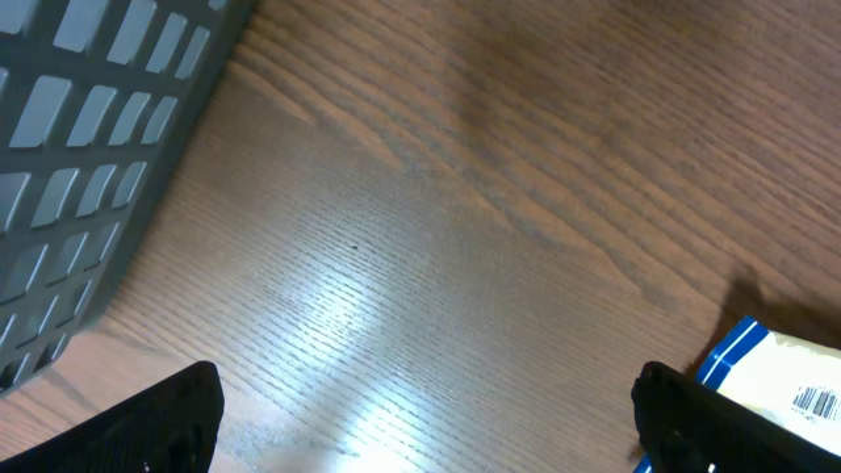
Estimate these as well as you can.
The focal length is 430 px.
To bring the tool in line with the barcode, nudge it right.
The camera sees the barcode at a depth of 0.257 meters.
